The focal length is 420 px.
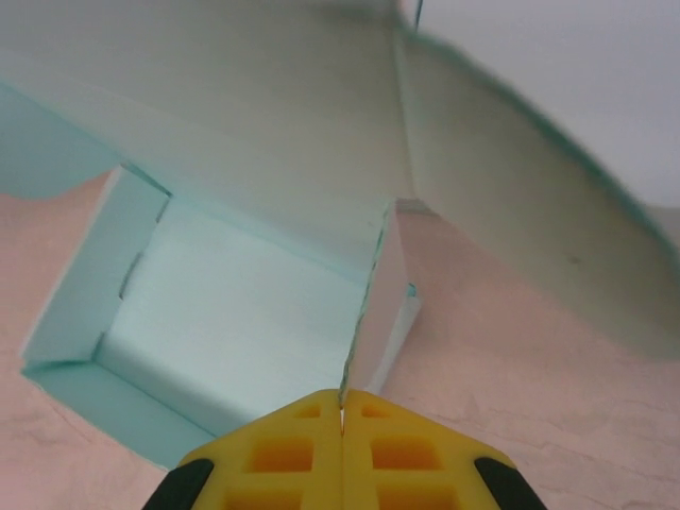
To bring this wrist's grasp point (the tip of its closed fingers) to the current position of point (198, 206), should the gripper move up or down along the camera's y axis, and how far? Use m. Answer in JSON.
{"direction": "up", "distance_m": 0.063}

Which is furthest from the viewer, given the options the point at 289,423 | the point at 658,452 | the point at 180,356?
the point at 180,356

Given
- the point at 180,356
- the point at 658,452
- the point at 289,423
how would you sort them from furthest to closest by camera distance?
the point at 180,356
the point at 658,452
the point at 289,423

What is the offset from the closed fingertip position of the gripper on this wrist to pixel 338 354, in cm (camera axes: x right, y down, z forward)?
(0.0, 1.2, 10.8)

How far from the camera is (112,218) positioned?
0.22 meters

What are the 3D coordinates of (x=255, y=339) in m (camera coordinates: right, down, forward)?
(-0.040, 0.042, 0.210)

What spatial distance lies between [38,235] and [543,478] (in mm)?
298

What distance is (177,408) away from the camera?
0.21 metres

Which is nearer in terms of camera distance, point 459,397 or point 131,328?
point 459,397

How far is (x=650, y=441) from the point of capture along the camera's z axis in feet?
0.55

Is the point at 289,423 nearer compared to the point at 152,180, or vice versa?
the point at 289,423

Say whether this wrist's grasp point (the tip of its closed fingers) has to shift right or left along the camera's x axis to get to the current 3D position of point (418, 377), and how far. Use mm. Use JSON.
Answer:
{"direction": "right", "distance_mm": 37}

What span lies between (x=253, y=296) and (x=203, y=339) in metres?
0.03

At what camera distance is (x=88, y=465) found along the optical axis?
0.21m

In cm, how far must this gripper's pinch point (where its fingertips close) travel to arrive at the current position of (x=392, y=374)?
10.6

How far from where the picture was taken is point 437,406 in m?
0.19

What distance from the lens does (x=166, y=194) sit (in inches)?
9.32

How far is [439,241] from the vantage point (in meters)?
0.20

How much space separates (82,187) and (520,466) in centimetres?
27.9

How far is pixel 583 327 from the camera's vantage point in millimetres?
183

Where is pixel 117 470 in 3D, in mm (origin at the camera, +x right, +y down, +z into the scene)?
(-110, 108, 208)

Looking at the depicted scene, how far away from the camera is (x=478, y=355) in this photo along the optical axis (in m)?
0.19

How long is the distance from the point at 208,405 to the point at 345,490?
0.557ft

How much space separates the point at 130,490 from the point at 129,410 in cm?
4.1

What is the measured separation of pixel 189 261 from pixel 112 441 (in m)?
0.10

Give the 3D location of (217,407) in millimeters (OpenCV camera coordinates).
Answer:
(-58, 75, 206)
